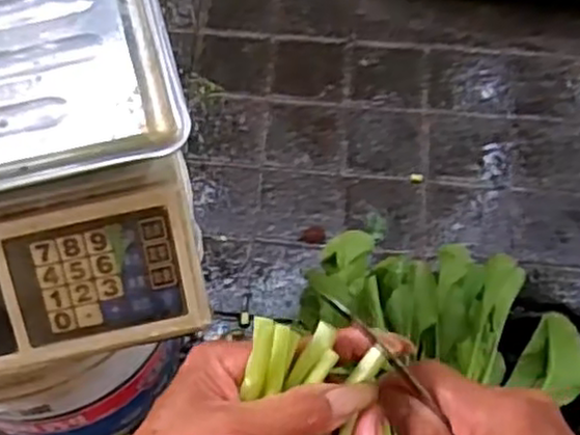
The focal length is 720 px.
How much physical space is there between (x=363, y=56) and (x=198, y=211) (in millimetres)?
347

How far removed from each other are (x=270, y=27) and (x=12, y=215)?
0.735 meters

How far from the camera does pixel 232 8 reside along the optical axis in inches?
43.65

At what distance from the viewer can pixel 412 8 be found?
45.29 inches

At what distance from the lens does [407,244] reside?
0.934 metres

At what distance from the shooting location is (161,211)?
45.7 centimetres

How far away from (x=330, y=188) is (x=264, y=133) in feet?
0.394

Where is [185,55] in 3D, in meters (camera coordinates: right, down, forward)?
(-0.152, -0.223, 1.049)

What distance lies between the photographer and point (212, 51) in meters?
1.068

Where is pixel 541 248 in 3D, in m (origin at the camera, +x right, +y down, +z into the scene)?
(0.306, 0.045, 0.964)

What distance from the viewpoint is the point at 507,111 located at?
3.531ft

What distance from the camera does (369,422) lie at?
0.306 m

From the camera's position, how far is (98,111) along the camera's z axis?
17.78 inches

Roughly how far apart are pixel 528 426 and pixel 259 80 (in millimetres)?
833

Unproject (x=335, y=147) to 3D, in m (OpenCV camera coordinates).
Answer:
(0.055, -0.088, 1.016)

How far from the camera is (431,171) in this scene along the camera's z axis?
1009 millimetres
